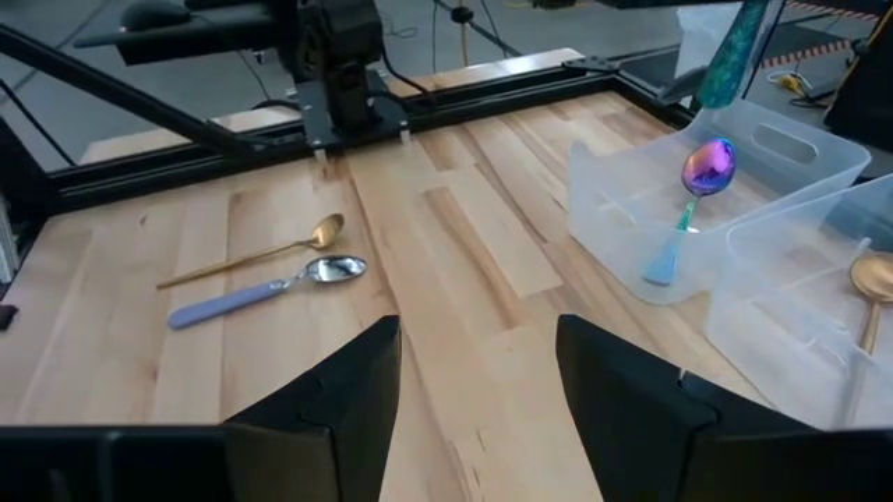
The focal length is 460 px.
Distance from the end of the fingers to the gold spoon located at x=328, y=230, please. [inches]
about 13 inches
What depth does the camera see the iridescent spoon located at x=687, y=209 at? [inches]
about 16 inches
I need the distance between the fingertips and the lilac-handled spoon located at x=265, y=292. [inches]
about 12 inches
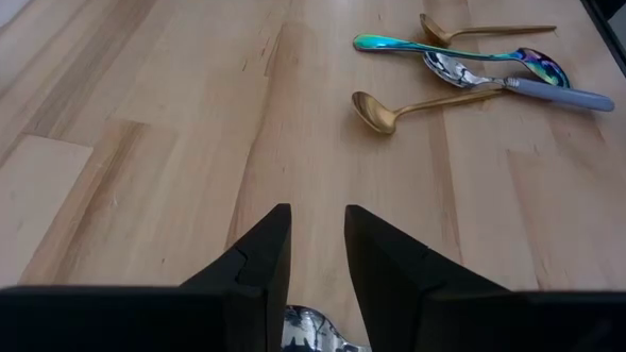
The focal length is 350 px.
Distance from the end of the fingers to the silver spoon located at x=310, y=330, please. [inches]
about 3 inches
